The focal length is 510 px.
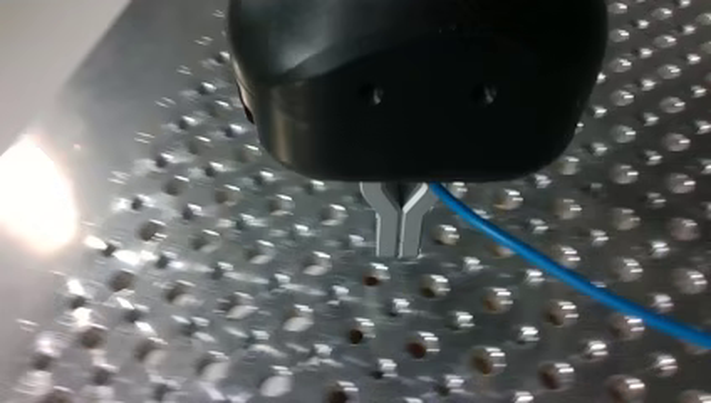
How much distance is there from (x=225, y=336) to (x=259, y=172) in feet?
0.21

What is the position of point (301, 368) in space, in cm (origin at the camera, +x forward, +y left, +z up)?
(15.5, 1.8, -4.6)

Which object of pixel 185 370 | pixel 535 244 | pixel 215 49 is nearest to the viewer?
pixel 185 370

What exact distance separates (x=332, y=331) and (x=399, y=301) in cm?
2.4

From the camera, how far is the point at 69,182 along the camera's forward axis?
19.5 cm

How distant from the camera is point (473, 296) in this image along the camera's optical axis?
0.545 ft

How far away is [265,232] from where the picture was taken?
0.18 meters

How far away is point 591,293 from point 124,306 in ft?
0.50

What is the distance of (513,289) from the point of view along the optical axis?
16.7cm

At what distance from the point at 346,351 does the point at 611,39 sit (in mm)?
185

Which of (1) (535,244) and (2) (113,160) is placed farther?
(2) (113,160)

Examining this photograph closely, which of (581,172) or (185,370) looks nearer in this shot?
(185,370)

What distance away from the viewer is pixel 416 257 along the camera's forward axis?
0.17 metres

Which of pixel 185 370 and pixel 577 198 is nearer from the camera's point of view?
pixel 185 370

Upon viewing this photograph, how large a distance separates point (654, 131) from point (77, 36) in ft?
0.86

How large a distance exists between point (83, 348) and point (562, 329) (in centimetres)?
15.0

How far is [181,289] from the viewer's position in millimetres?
169

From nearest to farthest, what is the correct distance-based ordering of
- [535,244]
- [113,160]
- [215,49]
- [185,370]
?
[185,370] → [535,244] → [113,160] → [215,49]

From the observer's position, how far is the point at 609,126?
203 millimetres

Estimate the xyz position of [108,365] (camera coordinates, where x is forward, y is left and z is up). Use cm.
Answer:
(15.6, 7.7, -4.5)

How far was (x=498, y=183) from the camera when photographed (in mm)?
189

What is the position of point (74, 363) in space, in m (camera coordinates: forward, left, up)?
(0.157, 0.088, -0.045)

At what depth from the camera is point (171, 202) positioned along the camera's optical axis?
18.8 centimetres
